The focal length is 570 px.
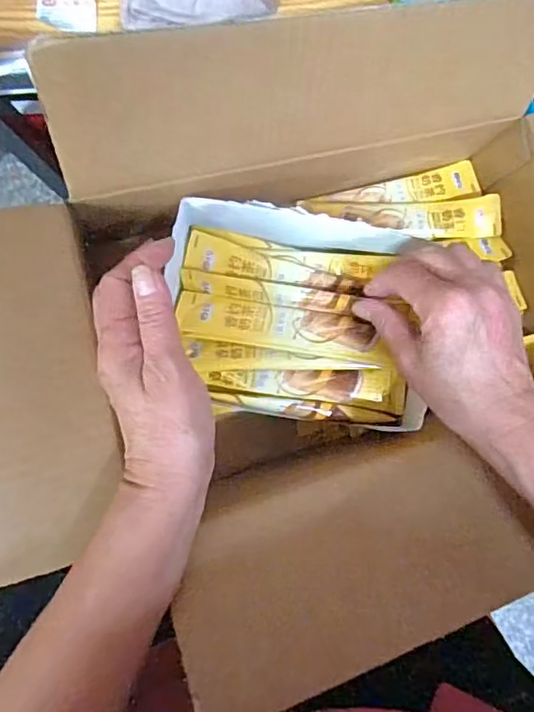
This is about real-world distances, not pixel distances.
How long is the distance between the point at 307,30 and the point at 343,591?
31.4 centimetres

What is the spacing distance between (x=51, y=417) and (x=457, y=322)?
23.1cm

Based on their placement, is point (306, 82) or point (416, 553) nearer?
point (306, 82)

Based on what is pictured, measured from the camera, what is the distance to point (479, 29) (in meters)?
0.325

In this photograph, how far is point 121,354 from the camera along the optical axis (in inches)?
11.98

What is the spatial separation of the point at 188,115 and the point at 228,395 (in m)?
0.194

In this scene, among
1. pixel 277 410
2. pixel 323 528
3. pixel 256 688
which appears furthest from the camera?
pixel 277 410

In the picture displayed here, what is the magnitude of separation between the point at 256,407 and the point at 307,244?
0.405 feet

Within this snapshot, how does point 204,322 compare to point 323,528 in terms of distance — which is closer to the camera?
point 323,528

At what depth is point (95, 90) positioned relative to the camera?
0.284 meters

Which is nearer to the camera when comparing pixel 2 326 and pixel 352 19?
pixel 352 19

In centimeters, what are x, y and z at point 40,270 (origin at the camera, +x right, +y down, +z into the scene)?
(-12.7, -4.8, 32.4)

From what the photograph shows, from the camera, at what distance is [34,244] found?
32.3 cm

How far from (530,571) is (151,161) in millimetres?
337

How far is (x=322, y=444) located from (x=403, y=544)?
130mm

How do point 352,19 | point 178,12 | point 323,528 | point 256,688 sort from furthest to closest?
point 178,12
point 323,528
point 256,688
point 352,19

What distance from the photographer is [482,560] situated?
0.348m

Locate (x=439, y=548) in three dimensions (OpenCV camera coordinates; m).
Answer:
(0.106, 0.117, 0.351)

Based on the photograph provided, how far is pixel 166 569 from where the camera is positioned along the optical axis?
0.310m

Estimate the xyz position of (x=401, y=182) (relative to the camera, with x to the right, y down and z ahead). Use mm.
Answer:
(120, -155, 488)

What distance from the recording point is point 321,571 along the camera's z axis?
0.341m

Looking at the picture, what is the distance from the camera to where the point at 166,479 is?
294mm

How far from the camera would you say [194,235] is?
42.4cm
